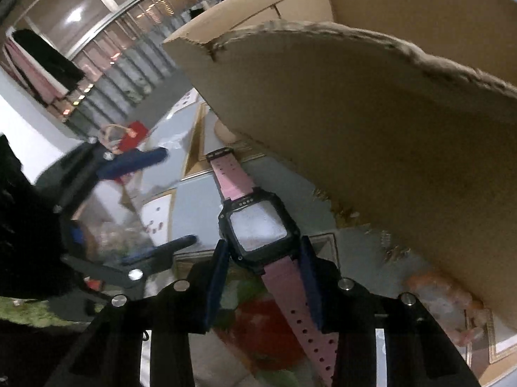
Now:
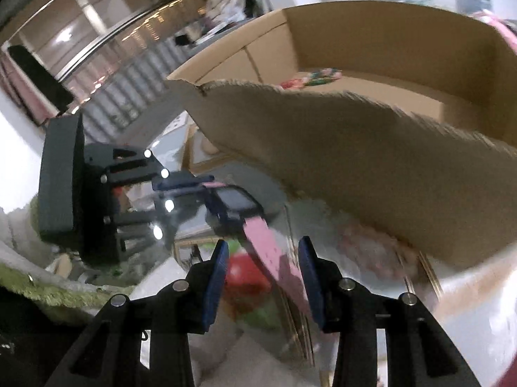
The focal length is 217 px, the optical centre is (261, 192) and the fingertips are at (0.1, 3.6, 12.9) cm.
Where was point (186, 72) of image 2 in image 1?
[191, 32]
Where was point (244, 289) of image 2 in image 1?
[264, 345]
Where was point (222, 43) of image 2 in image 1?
out of view
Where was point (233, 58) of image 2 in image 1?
[258, 17]
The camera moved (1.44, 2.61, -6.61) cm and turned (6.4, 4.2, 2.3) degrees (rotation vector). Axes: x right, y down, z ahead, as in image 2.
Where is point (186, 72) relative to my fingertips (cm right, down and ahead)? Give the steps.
Match in image 1: (191, 32)
Lens distortion: too large to triangulate
Depth by eye ≈ 20.3 cm
Right of the camera ≈ -8.3 cm
Down from the camera ≈ -13.2 cm
Offset = (right, down, depth) - fingertips = (-8.3, -13.2, 20.3) - (0.1, 3.6, 12.9) = (-8.4, -16.8, 7.4) cm
Between the fingers? no
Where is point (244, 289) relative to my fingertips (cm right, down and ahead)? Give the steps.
Match in image 1: (264, 345)
Lens distortion: too large to triangulate
Depth by eye ≈ 16.5 cm
Right of the camera ≈ -1.4 cm
Down from the camera ≈ 8.0 cm
Offset = (right, down, depth) - fingertips = (-1.4, 8.0, 16.5) - (0.1, 3.6, 12.9) = (-1.5, 4.4, 3.6) cm
Between the fingers? no
